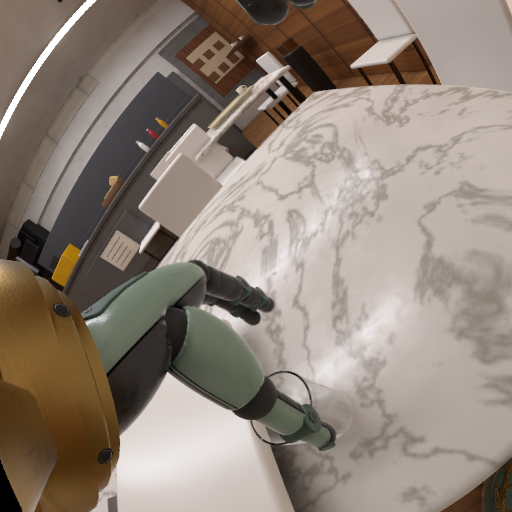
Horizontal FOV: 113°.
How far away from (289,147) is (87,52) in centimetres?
457.0

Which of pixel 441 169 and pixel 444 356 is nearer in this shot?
pixel 444 356

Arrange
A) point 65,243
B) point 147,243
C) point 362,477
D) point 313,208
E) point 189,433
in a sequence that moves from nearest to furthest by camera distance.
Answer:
point 362,477 → point 189,433 → point 313,208 → point 147,243 → point 65,243

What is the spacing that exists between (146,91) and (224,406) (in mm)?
4142

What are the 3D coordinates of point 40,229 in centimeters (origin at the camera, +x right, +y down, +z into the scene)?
(-462.6, -56.9, 422.9)

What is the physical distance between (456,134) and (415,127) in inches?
3.49

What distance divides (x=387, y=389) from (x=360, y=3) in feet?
7.760

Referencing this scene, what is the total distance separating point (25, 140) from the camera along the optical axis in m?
2.848

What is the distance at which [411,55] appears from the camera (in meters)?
1.544

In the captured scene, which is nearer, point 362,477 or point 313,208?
point 362,477

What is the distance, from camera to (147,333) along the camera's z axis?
0.062 m

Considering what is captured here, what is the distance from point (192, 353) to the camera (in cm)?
7.1

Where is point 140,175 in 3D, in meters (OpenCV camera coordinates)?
(-1.445, -1.007, 2.934)

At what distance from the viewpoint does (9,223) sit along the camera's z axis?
390.1 cm

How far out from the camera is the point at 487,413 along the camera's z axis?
0.413 feet

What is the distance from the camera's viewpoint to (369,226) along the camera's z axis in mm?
340

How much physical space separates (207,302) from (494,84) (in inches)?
41.34

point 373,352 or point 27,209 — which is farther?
point 27,209

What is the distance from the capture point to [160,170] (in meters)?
2.981

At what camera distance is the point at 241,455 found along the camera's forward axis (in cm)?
21.7

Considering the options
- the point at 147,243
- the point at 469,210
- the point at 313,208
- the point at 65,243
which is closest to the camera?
the point at 469,210

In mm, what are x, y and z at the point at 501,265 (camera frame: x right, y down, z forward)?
(244, 9, 177)

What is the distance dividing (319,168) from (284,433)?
1.676 ft
